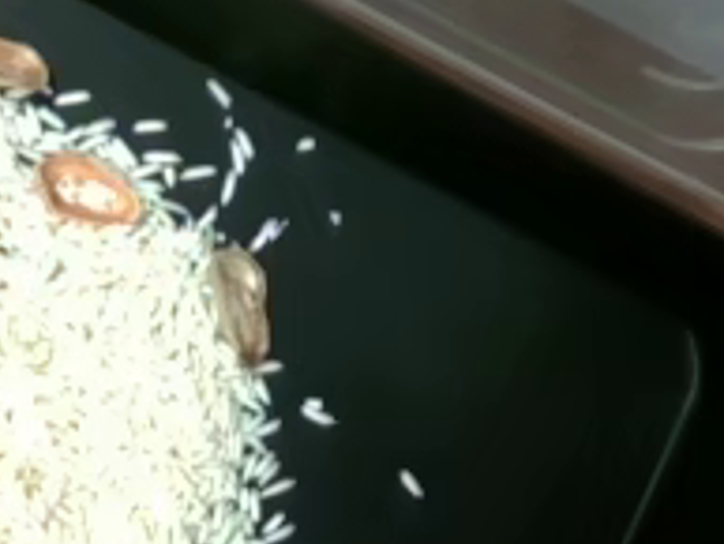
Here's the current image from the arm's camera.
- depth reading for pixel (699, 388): 26.2 centimetres
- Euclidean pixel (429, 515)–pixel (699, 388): 6.6 centimetres
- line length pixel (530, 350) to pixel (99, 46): 10.4 centimetres
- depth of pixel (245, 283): 24.2 centimetres
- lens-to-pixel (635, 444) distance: 26.1 centimetres
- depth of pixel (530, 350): 25.5 centimetres
